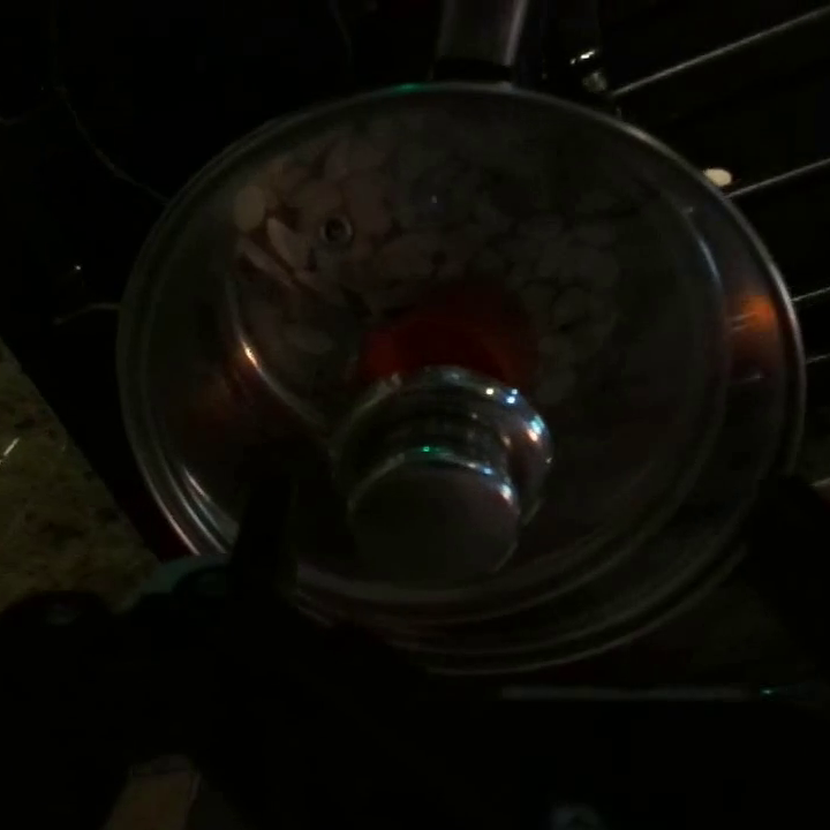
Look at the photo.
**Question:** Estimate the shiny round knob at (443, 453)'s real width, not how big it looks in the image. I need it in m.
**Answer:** 0.055 m

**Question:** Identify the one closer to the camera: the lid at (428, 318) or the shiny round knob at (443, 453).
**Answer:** the shiny round knob

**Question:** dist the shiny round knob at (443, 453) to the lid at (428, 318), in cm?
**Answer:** 9.9 cm

